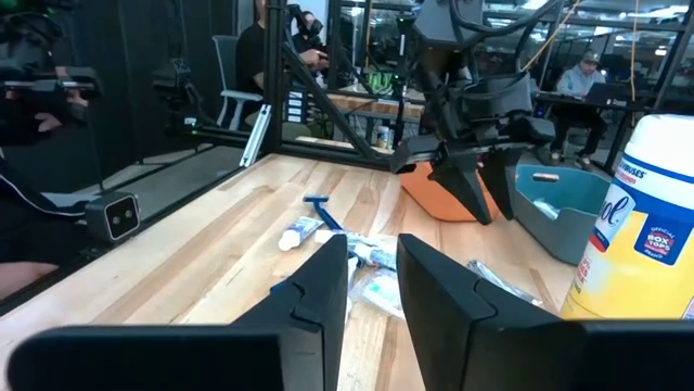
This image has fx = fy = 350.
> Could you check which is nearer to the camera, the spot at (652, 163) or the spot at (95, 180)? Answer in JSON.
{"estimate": "spot at (652, 163)"}
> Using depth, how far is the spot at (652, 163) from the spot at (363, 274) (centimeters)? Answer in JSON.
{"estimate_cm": 27.2}
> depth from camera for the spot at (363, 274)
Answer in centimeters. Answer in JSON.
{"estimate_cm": 40.0}
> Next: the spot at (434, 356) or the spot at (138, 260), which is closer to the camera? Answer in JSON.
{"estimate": "spot at (434, 356)"}
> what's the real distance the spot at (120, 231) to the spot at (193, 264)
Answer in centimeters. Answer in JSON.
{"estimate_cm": 9.8}
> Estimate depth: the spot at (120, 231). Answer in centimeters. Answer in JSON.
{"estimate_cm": 40.2}
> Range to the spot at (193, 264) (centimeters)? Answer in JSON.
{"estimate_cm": 38.6}
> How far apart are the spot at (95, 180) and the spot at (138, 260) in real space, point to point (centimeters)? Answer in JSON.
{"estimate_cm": 240.4}
